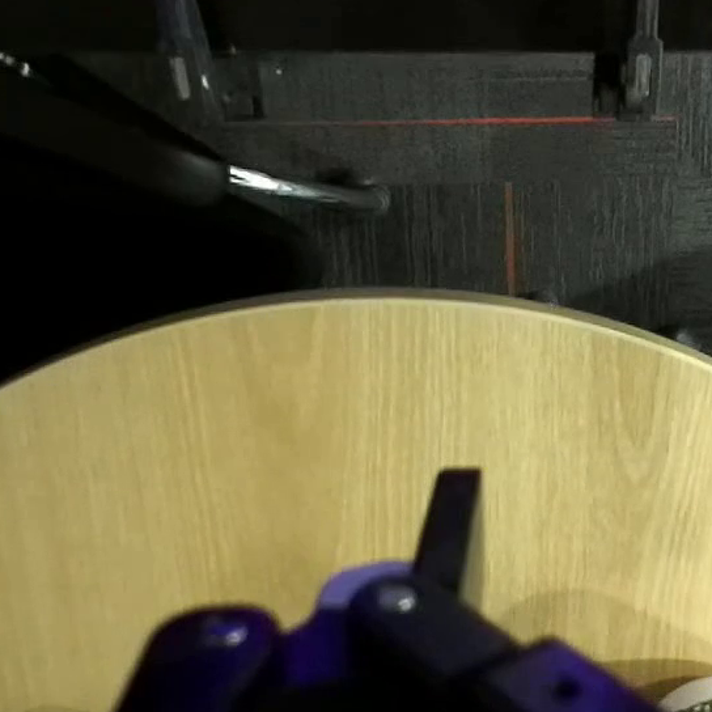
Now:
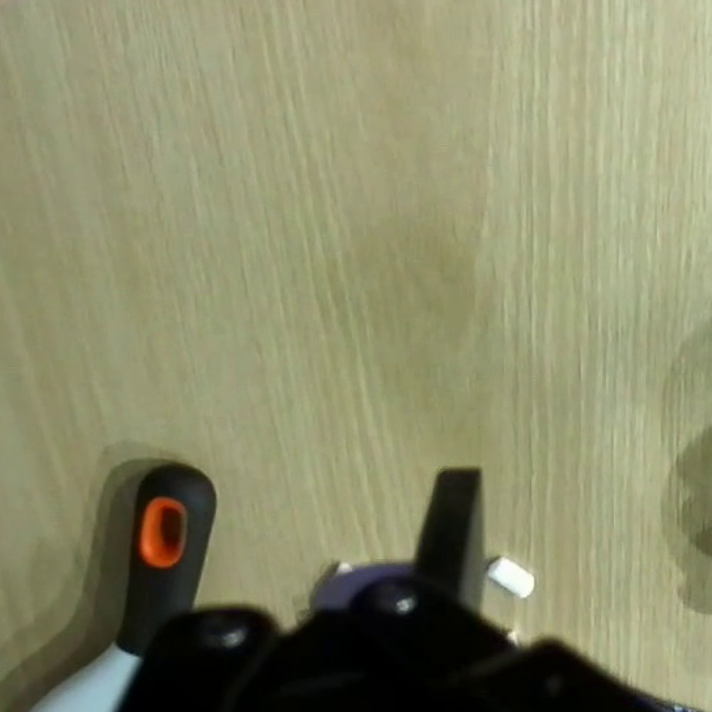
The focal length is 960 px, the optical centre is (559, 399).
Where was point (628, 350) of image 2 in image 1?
hidden
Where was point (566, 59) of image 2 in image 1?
[399, 444]
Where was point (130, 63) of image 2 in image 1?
[78, 441]
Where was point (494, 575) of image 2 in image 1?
out of view
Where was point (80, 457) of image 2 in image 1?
out of view
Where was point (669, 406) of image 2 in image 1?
hidden
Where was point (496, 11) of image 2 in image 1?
[350, 413]
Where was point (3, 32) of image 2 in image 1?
out of view
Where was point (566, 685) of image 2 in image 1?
on the gripper
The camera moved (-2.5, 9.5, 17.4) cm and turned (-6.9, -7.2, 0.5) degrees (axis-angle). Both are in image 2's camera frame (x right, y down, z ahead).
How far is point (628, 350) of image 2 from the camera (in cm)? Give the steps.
Same point in image 1: hidden, so can't triangulate
Depth ≈ 43.8 cm
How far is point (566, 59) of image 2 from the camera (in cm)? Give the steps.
Same point in image 1: (399, 444)
Lens distortion: small
Corrected for the turn = (399, 444) rotated by (6.9, 7.2, -0.5) degrees = (521, 329)
Disparity in y = 329 - 59 = 270 px
Pixels from centre = 329 - 399 = -70 px
Depth = (focal length · move down - pixels from centre · move ahead) / disparity = (960 · 9.5 - (-70) · 17.4) / 270 = (9120 - (-1218)) / 270 = 10338 / 270 = 38.3 cm
